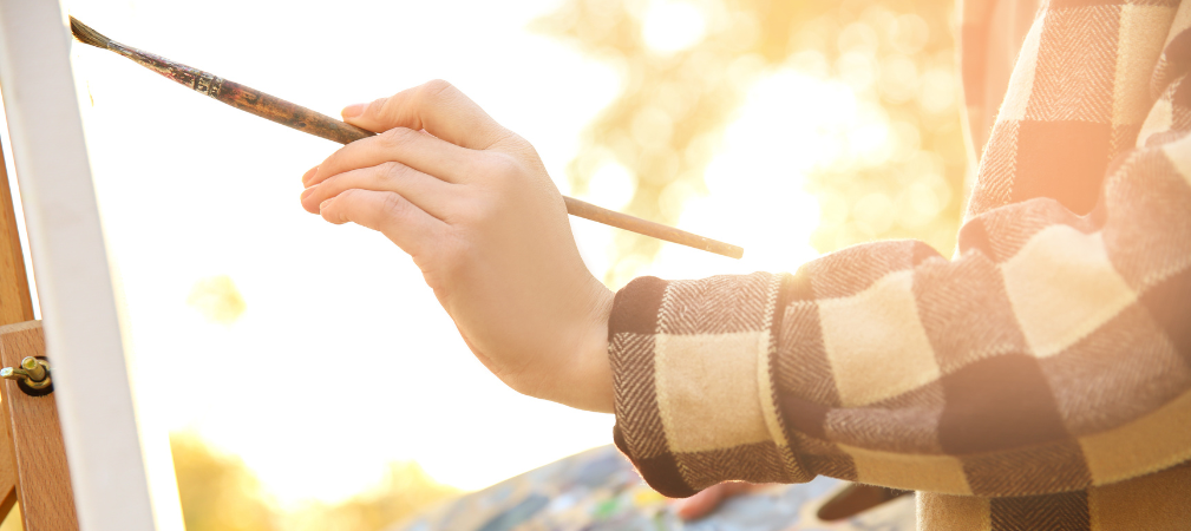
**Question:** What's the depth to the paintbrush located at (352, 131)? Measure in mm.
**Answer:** Looks like 315 millimetres.

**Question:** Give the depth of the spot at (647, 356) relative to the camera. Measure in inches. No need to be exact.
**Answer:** The camera is 10 inches from the spot at (647, 356).

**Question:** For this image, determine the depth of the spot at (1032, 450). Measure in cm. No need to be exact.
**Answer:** The camera is 23 centimetres from the spot at (1032, 450).

